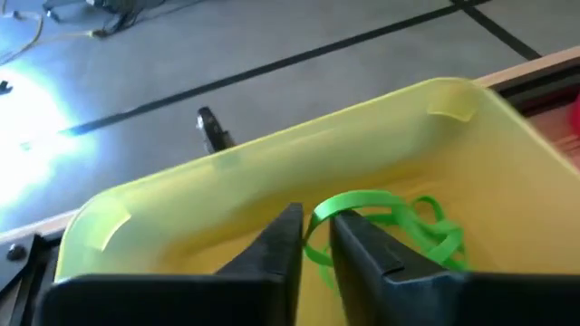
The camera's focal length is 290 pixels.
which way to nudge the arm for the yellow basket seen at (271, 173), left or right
Left, no doubt.

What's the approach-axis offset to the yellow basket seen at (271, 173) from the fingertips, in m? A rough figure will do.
Roughly 0.04 meters ahead of the tips.

